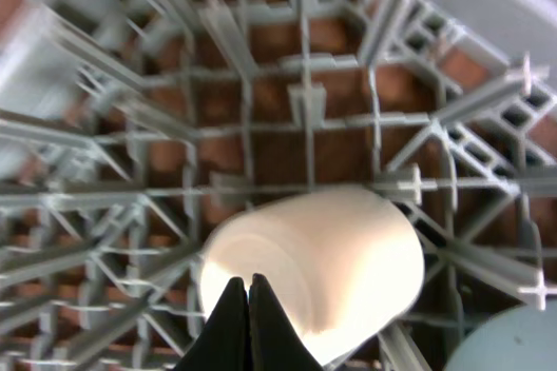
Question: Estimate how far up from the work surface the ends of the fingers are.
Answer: roughly 0.120 metres

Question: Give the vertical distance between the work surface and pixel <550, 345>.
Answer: roughly 0.055 metres

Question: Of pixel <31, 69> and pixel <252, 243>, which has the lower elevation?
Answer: pixel <31, 69>

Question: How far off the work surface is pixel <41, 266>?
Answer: roughly 0.053 metres

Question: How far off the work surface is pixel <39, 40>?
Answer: roughly 0.047 metres

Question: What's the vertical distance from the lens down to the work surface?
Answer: roughly 0.214 metres

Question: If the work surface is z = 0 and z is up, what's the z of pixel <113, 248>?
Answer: roughly 0.000 metres

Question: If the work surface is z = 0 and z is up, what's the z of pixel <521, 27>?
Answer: roughly 0.034 metres

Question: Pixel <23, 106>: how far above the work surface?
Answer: roughly 0.024 metres

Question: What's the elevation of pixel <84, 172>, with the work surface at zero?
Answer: roughly 0.000 metres

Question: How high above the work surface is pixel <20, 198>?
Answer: roughly 0.019 metres

